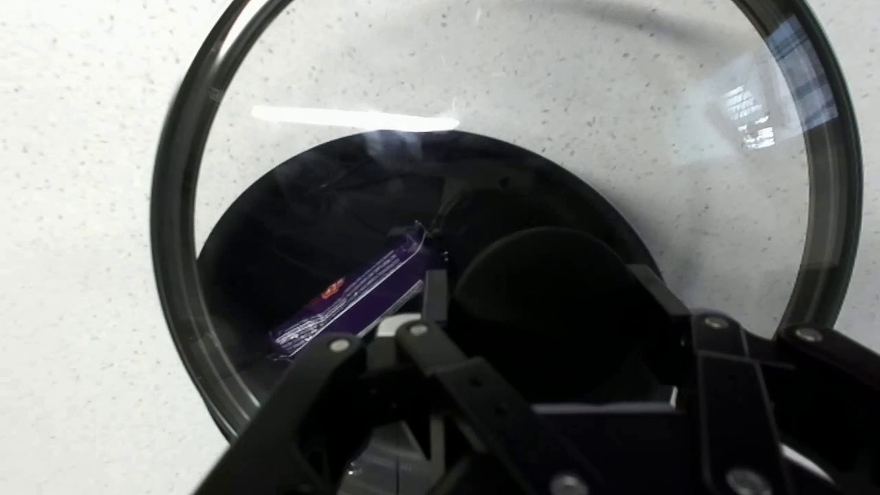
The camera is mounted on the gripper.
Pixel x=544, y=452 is 24.1 centimetres above the tabletop.
